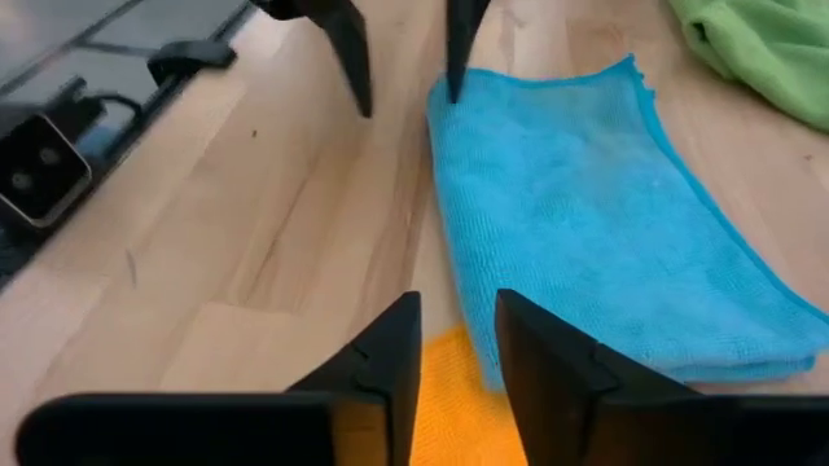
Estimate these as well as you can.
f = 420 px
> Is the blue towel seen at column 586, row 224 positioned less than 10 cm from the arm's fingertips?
no
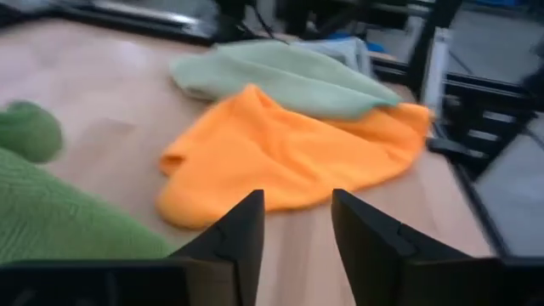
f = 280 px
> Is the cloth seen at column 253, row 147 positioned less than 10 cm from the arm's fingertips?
no
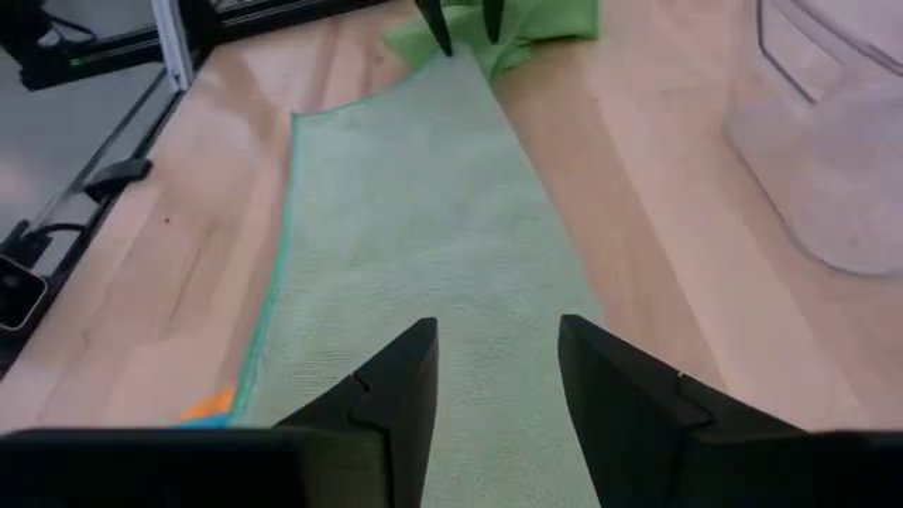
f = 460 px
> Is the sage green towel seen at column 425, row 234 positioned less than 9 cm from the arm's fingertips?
no
